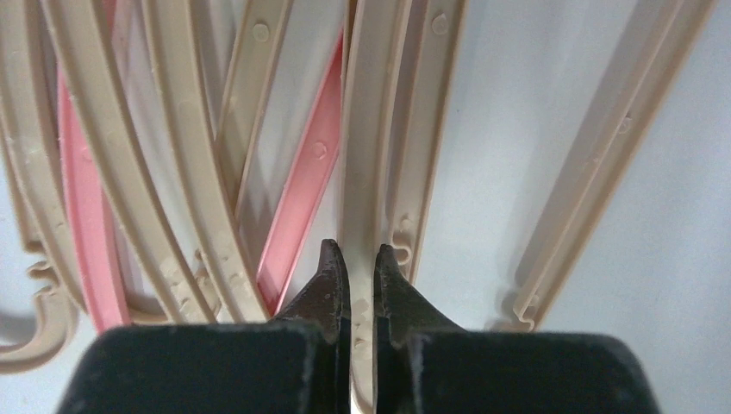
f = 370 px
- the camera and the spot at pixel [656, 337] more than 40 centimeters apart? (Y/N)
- N
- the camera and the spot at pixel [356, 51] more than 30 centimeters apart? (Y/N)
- N
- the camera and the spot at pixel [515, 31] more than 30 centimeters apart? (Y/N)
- N
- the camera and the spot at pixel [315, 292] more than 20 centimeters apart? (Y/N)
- N
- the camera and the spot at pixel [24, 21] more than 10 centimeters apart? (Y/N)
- Y
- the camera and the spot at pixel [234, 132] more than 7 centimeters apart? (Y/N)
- Y
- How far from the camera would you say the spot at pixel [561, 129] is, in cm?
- 14.8 centimeters
